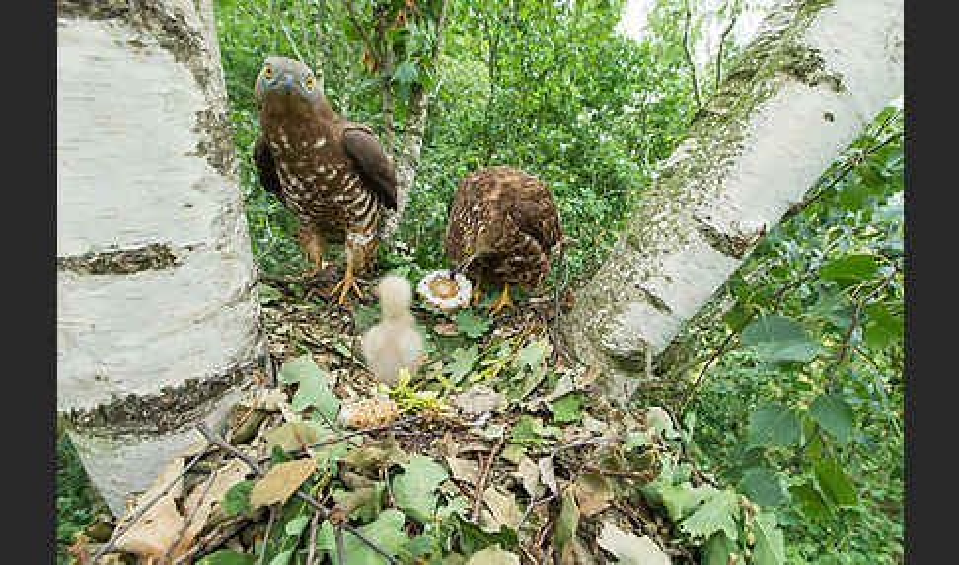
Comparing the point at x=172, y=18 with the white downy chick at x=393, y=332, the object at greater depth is the white downy chick at x=393, y=332.
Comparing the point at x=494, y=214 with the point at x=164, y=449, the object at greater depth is the point at x=494, y=214.
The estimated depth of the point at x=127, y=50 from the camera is 35.3 centimetres.
